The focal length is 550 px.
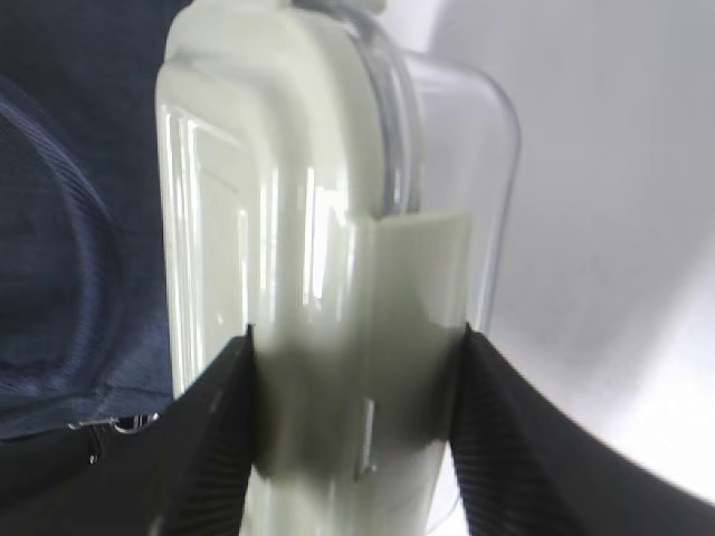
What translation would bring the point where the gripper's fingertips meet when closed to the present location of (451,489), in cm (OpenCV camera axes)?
(3.8, 7.3, 10.2)

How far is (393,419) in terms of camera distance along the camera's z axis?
104 millimetres

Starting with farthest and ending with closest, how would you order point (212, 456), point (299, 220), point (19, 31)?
point (19, 31) > point (299, 220) > point (212, 456)

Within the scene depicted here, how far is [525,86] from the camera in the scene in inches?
7.59

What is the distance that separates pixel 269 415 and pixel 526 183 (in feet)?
0.418

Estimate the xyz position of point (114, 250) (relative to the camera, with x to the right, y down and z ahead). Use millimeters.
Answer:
(-106, 1, 237)

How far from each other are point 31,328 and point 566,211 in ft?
0.709

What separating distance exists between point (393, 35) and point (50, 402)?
0.738 feet

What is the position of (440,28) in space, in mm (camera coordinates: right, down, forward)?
(33, -89, 223)

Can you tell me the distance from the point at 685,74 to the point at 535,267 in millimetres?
74

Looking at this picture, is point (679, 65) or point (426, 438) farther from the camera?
point (679, 65)

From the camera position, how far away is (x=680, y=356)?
0.516 ft

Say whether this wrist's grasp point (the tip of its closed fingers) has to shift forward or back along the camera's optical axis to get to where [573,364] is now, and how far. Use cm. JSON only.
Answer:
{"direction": "forward", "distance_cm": 6.2}

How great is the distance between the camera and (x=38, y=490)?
52.5cm

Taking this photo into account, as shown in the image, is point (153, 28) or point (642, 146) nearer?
point (642, 146)

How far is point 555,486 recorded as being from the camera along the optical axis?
0.065 m

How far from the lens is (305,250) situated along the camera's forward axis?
9.8cm

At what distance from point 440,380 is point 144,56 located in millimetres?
187

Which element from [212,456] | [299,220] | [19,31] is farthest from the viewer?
[19,31]

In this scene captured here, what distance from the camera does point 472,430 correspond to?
9.5cm

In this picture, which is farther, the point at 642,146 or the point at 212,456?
the point at 642,146

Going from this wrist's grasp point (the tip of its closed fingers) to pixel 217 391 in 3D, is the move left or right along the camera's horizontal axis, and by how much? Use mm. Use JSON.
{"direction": "left", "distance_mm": 22}

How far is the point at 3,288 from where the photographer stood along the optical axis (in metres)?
0.220

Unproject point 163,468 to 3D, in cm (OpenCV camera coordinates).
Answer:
(-2.5, 2.8, 6.9)

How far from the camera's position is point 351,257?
0.091 m

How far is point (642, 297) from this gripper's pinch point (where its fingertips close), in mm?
96

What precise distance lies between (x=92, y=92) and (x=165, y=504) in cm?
19.7
